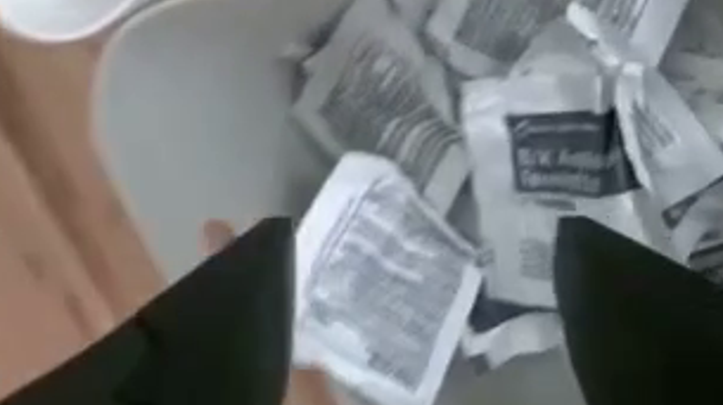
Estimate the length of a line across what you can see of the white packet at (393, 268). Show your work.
Real span ≈ 4.7 cm
Endpoints: (330, 374), (431, 206)
Span in pixels = sqrt((431 - 330)^2 + (374 - 206)^2) = 196 px
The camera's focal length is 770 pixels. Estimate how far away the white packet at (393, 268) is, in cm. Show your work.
Depth = focal length * real span / span in pixels = 770 * 4.7 / 196 = 18.5 cm
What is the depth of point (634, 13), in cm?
17.4
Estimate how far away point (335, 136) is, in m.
0.211
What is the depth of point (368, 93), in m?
0.200
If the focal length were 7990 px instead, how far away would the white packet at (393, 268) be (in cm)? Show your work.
Depth = focal length * real span / span in pixels = 7990 * 4.7 / 196 = 191.6 cm
